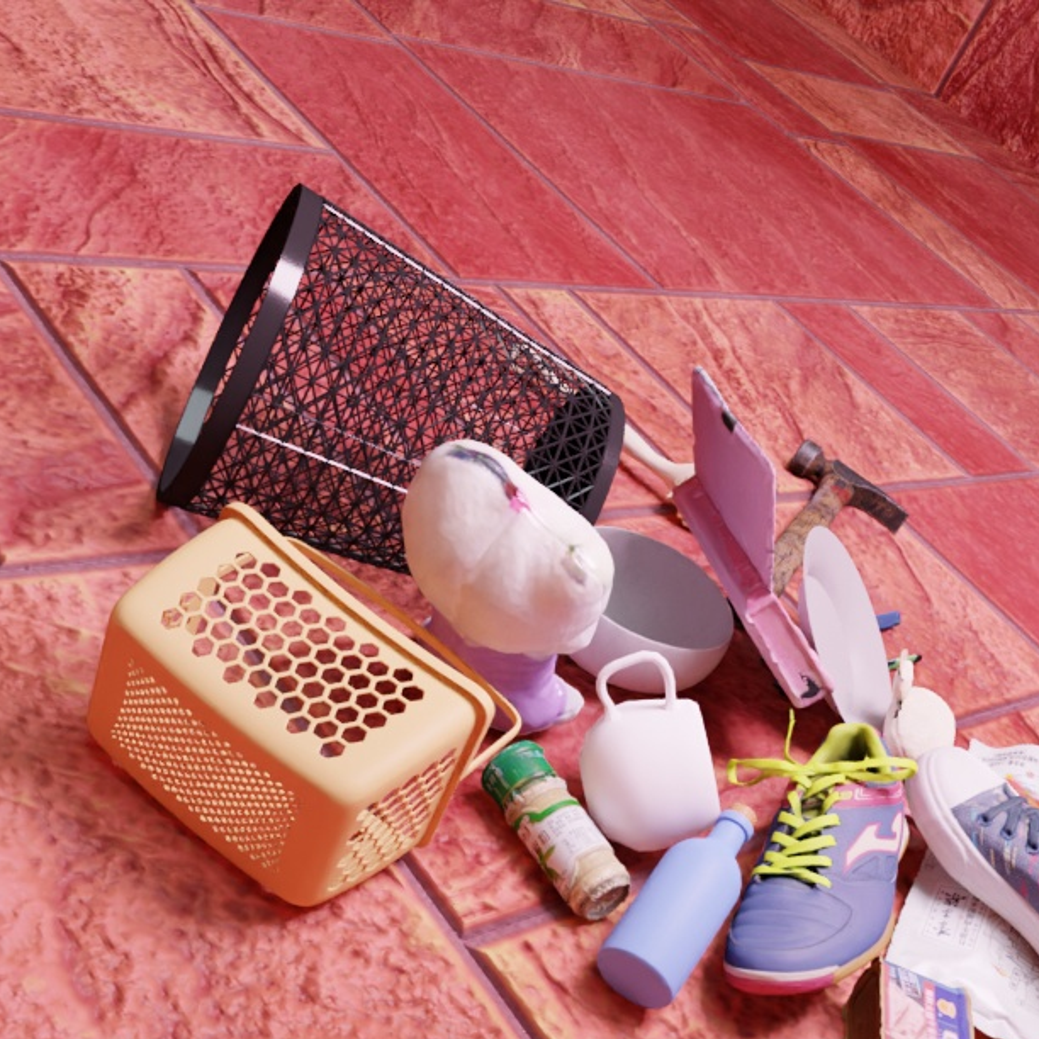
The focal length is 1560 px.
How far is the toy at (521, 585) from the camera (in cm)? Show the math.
Opposite edges: (402, 502), (583, 704)
Physical size ≈ 15.8 cm
Size in pixels = √((583 − 402)² + (704 − 502)²) = 271 px
Depth = focal length × physical size / size in pixels = 1560 × 15.8 / 271 = 91.0 cm
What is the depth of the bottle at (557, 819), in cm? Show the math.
Opposite edges: (500, 752), (614, 912)
Physical size ≈ 11.3 cm
Size in pixels = √((614 − 500)² + (912 − 752)²) = 196 px
Depth = focal length × physical size / size in pixels = 1560 × 11.3 / 196 = 89.9 cm
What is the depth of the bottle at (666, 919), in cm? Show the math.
Opposite edges: (748, 807), (620, 995)
Physical size ≈ 12.6 cm
Size in pixels = √((748 − 620)² + (995 − 807)²) = 227 px
Depth = focal length × physical size / size in pixels = 1560 × 12.6 / 227 = 86.6 cm
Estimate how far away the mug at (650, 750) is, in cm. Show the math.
Opposite edges: (625, 654), (661, 850)
Physical size ≈ 11.8 cm
Size in pixels = √((661 − 625)² + (850 − 654)²) = 199 px
Depth = focal length × physical size / size in pixels = 1560 × 11.8 / 199 = 92.5 cm
